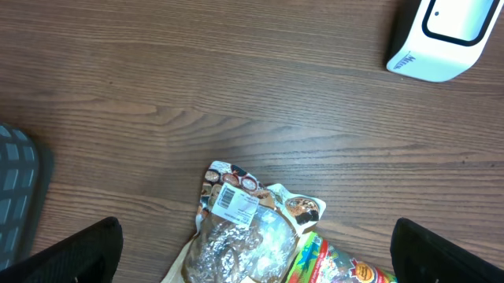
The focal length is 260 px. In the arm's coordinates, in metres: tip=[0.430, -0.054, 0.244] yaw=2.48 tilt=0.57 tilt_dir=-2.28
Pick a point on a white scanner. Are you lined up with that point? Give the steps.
White scanner: at (441, 39)
Where the gripper would land: (247, 189)
Offset right in the picture ≈ 0.226 m
Offset up in the picture ≈ 0.177 m
Picture right, in the arm's axes = (cos(yaw), sin(yaw)) = (cos(2.48), sin(2.48)) = (-0.789, 0.614)
Picture up, in the arm's axes = (-sin(yaw), cos(yaw)) = (-0.614, -0.789)
Move = offset right · picture right + offset up · picture up = 0.226 · (-0.789, 0.614) + 0.177 · (-0.614, -0.789) = (-0.287, -0.001) m
New position = tip + move = (0.430, -0.054) + (-0.287, -0.001) = (0.143, -0.055) m
Distance to move = √((-0.287)² + (-0.001)²) = 0.287 m
Lined up (within 0.02 m)? 0.287 ≥ 0.02, so no
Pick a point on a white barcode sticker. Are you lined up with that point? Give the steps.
White barcode sticker: at (237, 202)
Where the gripper would land: (247, 189)
Offset right in the picture ≈ -0.011 m
Offset up in the picture ≈ -0.015 m
Picture right, in the arm's axes = (cos(yaw), sin(yaw)) = (cos(2.48), sin(2.48)) = (-0.789, 0.614)
Picture up, in the arm's axes = (-sin(yaw), cos(yaw)) = (-0.614, -0.789)
Move = offset right · picture right + offset up · picture up = -0.011 · (-0.789, 0.614) + (-0.015) · (-0.614, -0.789) = (0.018, 0.005) m
New position = tip + move = (0.430, -0.054) + (0.018, 0.005) = (0.448, -0.049) m
Distance to move = √(0.018² + 0.005²) = 0.019 m
Lined up (within 0.02 m)? 0.019 < 0.02, so yes
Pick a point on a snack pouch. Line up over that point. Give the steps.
Snack pouch: at (260, 240)
Where the gripper would land: (247, 189)
Offset right in the picture ≈ 0.017 m
Offset up in the picture ≈ -0.061 m
Picture right, in the arm's axes = (cos(yaw), sin(yaw)) = (cos(2.48), sin(2.48)) = (-0.789, 0.614)
Picture up, in the arm's axes = (-sin(yaw), cos(yaw)) = (-0.614, -0.789)
Move = offset right · picture right + offset up · picture up = 0.017 · (-0.789, 0.614) + (-0.061) · (-0.614, -0.789) = (0.024, 0.059) m
New position = tip + move = (0.430, -0.054) + (0.024, 0.059) = (0.454, 0.005) m
Distance to move = √(0.024² + 0.059²) = 0.064 m
Already lined up (within 0.02 m)? 0.064 ≥ 0.02, so no
